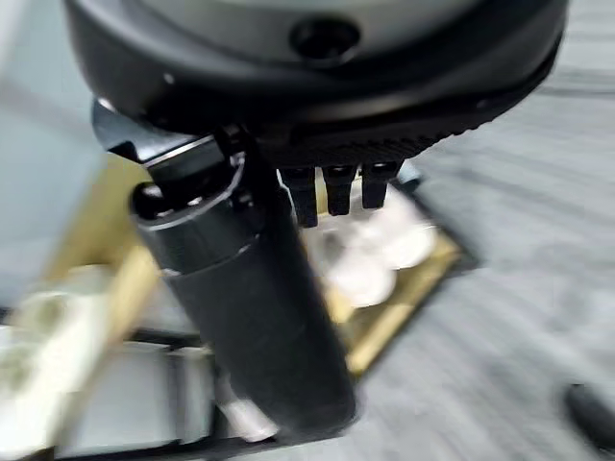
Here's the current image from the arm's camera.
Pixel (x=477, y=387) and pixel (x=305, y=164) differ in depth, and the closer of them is pixel (x=305, y=164).
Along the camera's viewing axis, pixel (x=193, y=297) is 72 millimeters out.
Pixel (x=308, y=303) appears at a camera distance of 83 millimeters.
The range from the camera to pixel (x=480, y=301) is 689 millimeters.
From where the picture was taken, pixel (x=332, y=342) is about 101 millimeters away.
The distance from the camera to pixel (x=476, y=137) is 822 millimeters.
